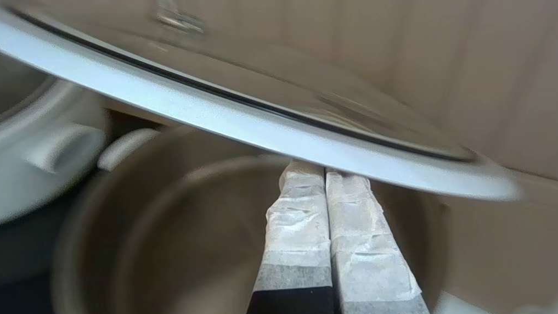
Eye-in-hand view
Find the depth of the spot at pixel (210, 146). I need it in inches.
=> That's 16.8 in.
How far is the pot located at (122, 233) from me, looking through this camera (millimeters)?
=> The camera is 372 mm from the pot located at (122, 233).
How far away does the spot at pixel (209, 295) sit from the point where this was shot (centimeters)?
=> Around 35.9 cm.
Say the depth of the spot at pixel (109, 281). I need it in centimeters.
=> Looks like 33.6 cm.
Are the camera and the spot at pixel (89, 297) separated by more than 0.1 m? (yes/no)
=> Yes.
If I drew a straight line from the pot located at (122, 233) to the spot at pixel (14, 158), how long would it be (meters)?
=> That's roughly 0.168 m.
